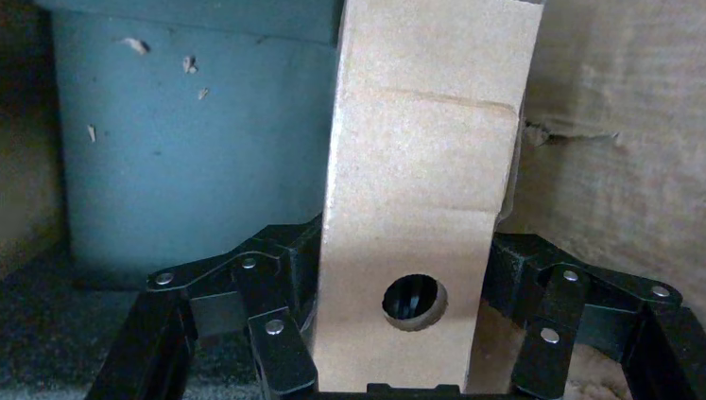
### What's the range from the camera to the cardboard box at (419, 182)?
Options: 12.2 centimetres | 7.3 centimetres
12.2 centimetres

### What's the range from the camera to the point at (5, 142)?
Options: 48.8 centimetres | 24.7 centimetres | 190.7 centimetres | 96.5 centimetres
24.7 centimetres

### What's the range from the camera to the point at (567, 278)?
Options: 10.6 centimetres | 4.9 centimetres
10.6 centimetres

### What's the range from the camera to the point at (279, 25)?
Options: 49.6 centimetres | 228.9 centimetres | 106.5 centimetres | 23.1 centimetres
23.1 centimetres

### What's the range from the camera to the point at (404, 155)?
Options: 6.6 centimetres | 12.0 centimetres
12.0 centimetres

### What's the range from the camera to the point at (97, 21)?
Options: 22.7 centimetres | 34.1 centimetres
22.7 centimetres

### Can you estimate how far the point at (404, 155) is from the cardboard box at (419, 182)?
0.9 centimetres

